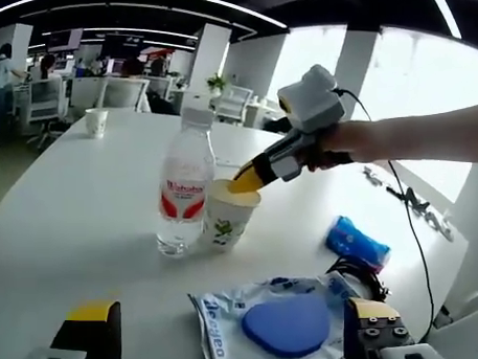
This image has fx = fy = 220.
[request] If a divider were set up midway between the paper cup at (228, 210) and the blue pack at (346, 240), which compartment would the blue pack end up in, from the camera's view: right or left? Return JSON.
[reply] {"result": "right"}
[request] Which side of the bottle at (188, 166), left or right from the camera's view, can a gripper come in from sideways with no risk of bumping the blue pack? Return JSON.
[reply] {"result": "left"}
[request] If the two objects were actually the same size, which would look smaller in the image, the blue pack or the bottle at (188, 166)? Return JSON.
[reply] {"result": "the blue pack"}
